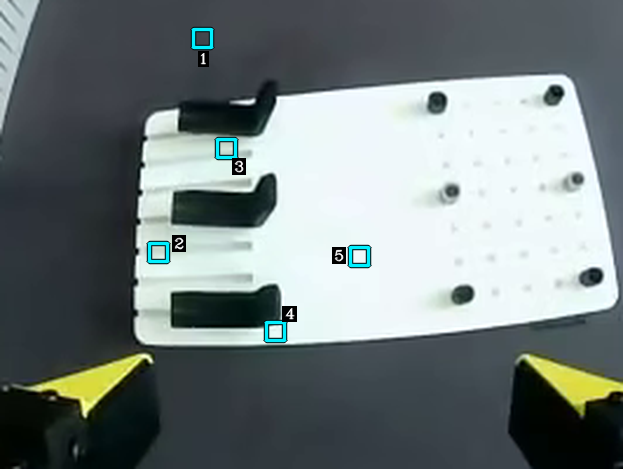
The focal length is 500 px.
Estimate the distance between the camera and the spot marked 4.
Somewhere near 28.5 cm.
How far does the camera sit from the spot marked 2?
Roughly 30.7 cm from the viewpoint.
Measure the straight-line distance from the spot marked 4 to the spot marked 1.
Approximately 22.2 cm.
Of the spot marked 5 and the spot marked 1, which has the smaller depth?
The spot marked 5, I think.
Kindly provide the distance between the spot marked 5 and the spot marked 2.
Roughly 12.7 cm in a straight line.
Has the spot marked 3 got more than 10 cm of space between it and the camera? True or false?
True
